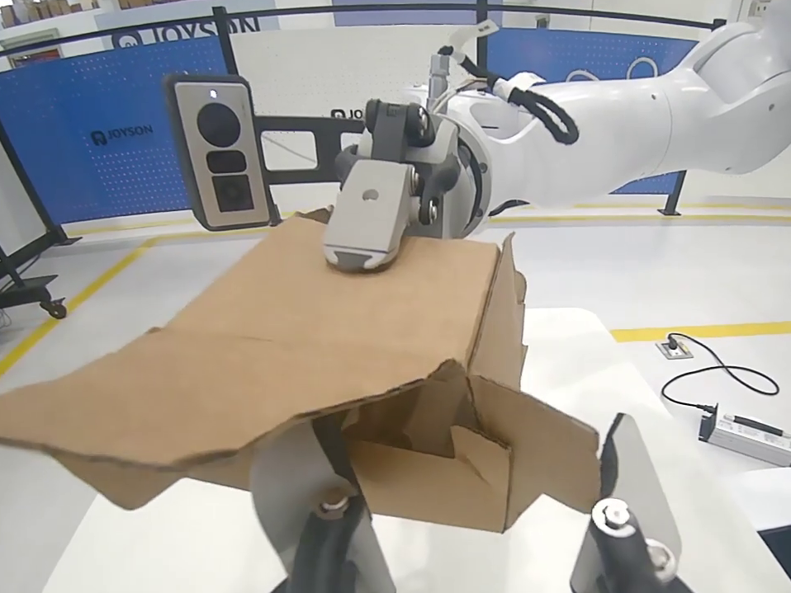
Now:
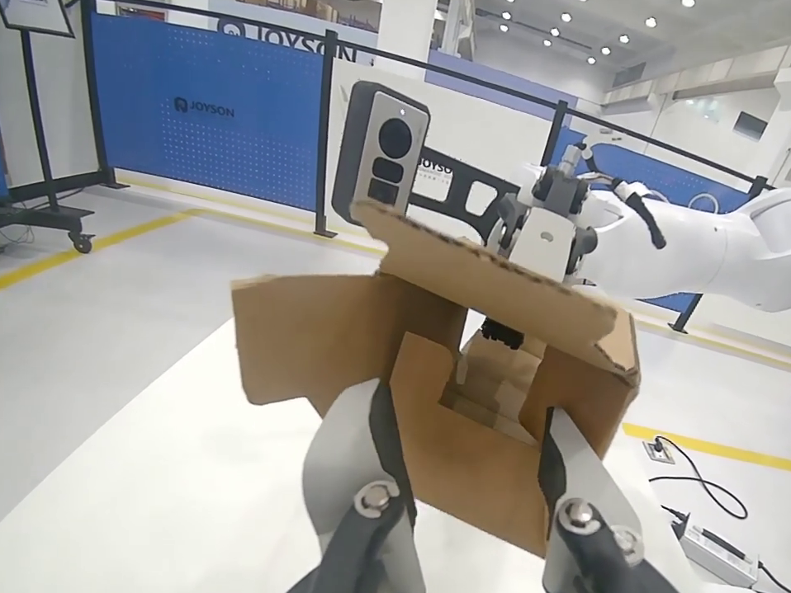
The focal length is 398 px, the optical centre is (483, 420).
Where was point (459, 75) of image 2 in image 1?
[368, 7]
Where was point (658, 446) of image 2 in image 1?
[673, 344]
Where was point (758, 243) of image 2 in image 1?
[708, 98]
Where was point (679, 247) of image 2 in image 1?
[614, 129]
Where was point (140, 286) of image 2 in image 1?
[125, 333]
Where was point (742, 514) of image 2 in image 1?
[773, 389]
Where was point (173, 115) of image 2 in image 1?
[95, 151]
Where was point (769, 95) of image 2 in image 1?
out of view
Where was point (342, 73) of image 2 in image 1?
[246, 48]
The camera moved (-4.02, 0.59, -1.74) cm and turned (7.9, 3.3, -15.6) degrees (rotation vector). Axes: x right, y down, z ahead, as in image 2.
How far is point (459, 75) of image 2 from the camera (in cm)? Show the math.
Same point in image 1: (368, 7)
Lens distortion: too large to triangulate
Depth: about 229.6 cm
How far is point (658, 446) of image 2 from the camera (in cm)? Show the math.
Same point in image 1: (673, 344)
Lens distortion: small
Corrected for the turn = (673, 344) rotated by (-7.9, -3.3, 15.6) degrees = (650, 449)
Shift in x = 650 - 658 = -8 px, too small to triangulate
Depth: about 177.8 cm
